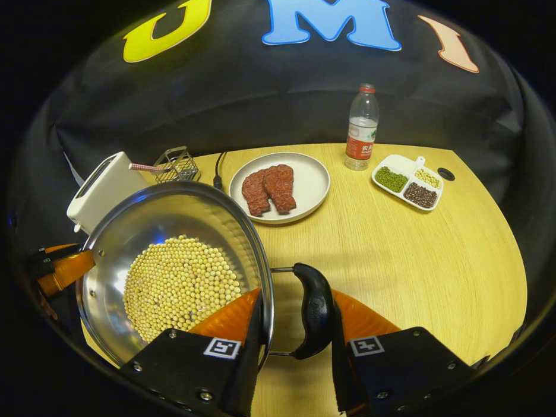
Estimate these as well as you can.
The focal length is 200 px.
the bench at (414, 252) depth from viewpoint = 25.5 centimeters
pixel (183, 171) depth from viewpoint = 46.5 centimeters
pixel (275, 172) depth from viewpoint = 39.6 centimeters
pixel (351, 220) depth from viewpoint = 32.8 centimeters
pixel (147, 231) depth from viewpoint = 22.0 centimeters
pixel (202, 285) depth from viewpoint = 18.3 centimeters
